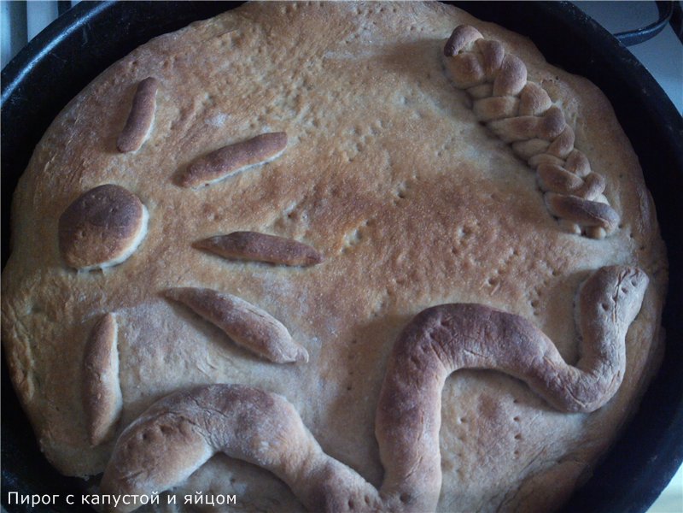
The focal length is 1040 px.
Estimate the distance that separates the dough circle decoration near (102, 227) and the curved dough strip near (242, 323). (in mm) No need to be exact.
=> 75 millimetres.
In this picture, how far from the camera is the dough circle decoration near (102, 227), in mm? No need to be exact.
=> 436 millimetres.
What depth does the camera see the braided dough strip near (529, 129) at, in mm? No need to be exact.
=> 464 millimetres.
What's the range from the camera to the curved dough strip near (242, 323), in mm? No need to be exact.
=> 416 millimetres.
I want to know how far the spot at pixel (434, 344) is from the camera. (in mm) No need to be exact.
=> 410 millimetres.
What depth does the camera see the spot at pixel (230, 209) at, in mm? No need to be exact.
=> 447 millimetres.
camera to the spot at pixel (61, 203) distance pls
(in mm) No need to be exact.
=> 455 millimetres.
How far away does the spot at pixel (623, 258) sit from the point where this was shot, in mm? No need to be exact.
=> 448 millimetres.
